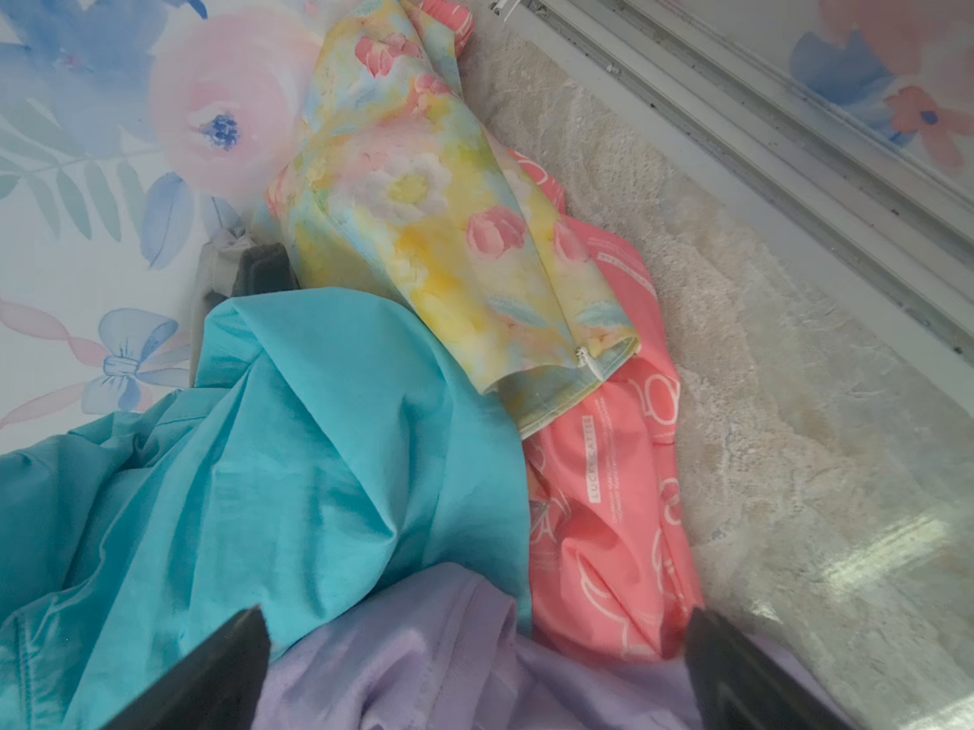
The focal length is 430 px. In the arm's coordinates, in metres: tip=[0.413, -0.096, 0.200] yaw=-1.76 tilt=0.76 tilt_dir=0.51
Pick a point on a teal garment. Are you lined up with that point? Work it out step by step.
Teal garment: at (331, 471)
Going straight down, the gripper lands at: (611, 524)
Gap right in the image: about -0.112 m
Gap up in the image: about 0.023 m
Image right, in the arm's axes = (cos(yaw), sin(yaw)) = (cos(-1.76), sin(-1.76)) = (-0.188, -0.982)
Image up, in the arm's axes = (-sin(yaw), cos(yaw)) = (0.982, -0.188)
Move = gap right * image right + gap up * image up = -0.112 * (-0.188, -0.982) + 0.023 * (0.982, -0.188) = (0.044, 0.106) m
Goal = tip + move = (0.413, -0.096) + (0.044, 0.106) = (0.457, 0.010) m
Distance to move = sqrt(0.044^2 + 0.106^2) = 0.115 m
Lined up (within 0.02 m)? 0.115 >= 0.02, so no
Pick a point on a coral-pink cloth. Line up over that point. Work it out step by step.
Coral-pink cloth: at (614, 578)
Going straight down, the gripper lands at: (611, 524)
Gap right in the image: about -0.001 m
Gap up in the image: about -0.026 m
Image right, in the arm's axes = (cos(yaw), sin(yaw)) = (cos(-1.76), sin(-1.76)) = (-0.188, -0.982)
Image up, in the arm's axes = (-sin(yaw), cos(yaw)) = (0.982, -0.188)
Move = gap right * image right + gap up * image up = -0.001 * (-0.188, -0.982) + (-0.026) * (0.982, -0.188) = (-0.025, 0.006) m
Goal = tip + move = (0.413, -0.096) + (-0.025, 0.006) = (0.388, -0.090) m
Distance to move = sqrt((-0.025)^2 + 0.006^2) = 0.026 m
Lined up already (within 0.02 m)? 0.026 >= 0.02, so no
